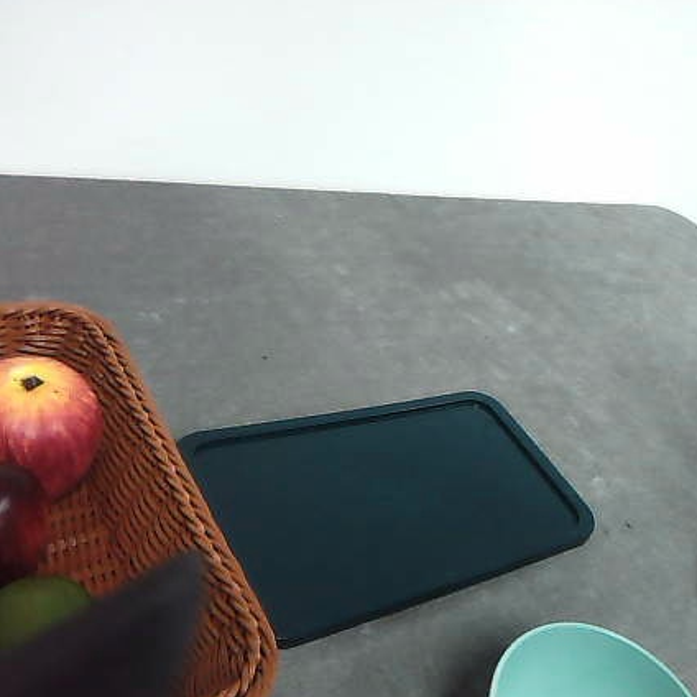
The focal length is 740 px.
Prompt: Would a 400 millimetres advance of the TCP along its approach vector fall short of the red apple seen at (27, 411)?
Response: No

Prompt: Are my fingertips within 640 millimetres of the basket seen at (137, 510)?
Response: Yes

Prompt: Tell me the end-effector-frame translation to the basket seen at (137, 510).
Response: Left by 16.9 centimetres, down by 12.7 centimetres, forward by 24.0 centimetres

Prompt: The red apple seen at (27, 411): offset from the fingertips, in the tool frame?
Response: Left by 21.4 centimetres, down by 7.0 centimetres, forward by 23.8 centimetres

